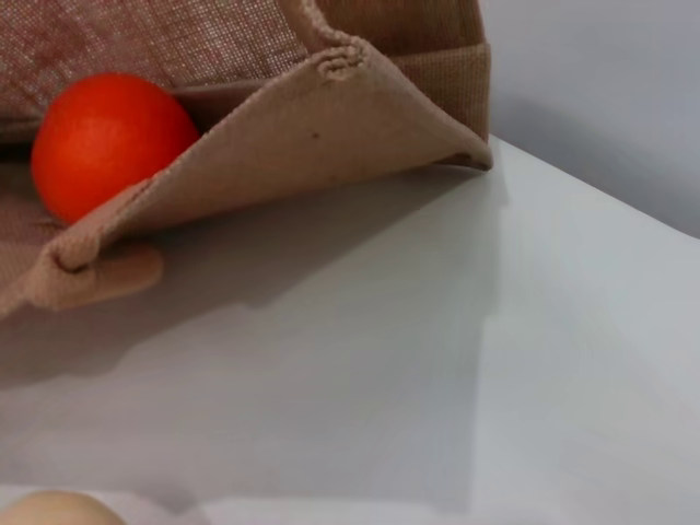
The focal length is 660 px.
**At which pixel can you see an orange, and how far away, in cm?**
(105, 141), 29 cm

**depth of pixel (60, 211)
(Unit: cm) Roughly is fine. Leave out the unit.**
30

